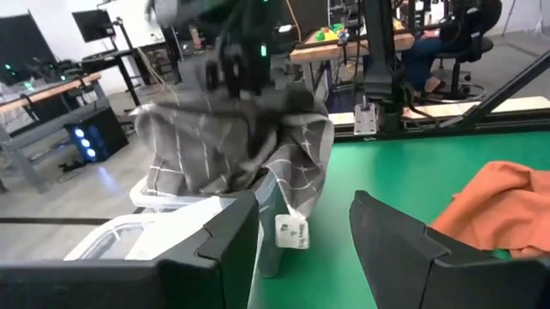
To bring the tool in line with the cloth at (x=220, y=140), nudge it left.
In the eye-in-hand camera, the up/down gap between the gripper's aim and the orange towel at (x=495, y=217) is 5.4 inches down.
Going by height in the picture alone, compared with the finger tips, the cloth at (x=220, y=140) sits higher.
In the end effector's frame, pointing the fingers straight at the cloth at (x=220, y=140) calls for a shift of 2.9 inches left and 1.3 inches down.
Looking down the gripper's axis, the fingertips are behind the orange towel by 8.2 inches.
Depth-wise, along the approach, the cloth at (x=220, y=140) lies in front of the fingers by 8.0 inches.
